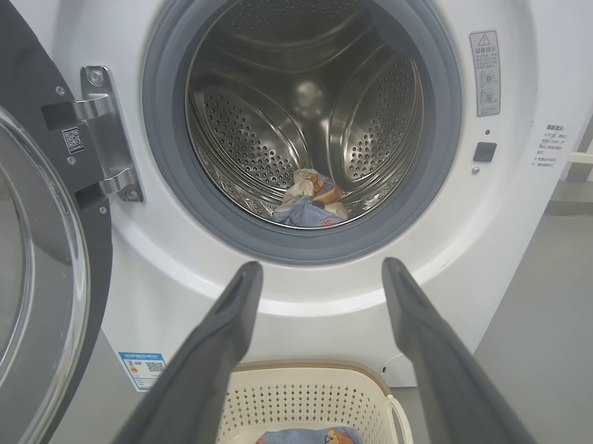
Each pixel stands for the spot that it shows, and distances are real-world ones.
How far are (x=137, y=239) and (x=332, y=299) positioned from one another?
262 millimetres

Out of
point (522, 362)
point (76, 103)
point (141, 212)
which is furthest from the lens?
point (522, 362)

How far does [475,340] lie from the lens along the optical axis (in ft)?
1.515

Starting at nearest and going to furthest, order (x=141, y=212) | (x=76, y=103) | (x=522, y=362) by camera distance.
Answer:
(x=76, y=103) < (x=141, y=212) < (x=522, y=362)

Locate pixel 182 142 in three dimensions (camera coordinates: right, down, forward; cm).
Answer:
(-12.5, -8.7, 34.4)

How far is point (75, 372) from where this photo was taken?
219mm

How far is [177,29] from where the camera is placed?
27.0 cm

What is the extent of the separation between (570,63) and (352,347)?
446 mm

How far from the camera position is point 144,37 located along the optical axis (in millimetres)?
276

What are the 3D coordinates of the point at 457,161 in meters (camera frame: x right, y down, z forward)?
(0.182, -0.069, 0.327)

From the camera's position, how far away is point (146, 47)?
11.05 inches

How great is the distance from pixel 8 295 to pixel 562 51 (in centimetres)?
51.4

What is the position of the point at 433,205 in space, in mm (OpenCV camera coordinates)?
(168, -20, 359)

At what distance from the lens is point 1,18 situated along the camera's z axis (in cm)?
20.0

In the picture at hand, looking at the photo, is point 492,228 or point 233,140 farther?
point 233,140

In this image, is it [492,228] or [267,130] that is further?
[267,130]

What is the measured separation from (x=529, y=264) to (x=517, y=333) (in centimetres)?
30.9

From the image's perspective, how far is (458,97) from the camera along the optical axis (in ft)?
0.945

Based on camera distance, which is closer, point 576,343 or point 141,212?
point 141,212

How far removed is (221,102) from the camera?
0.640m

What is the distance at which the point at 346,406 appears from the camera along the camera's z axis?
0.483 m

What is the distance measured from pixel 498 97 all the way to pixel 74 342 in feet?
1.371

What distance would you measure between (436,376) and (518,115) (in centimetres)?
33.7
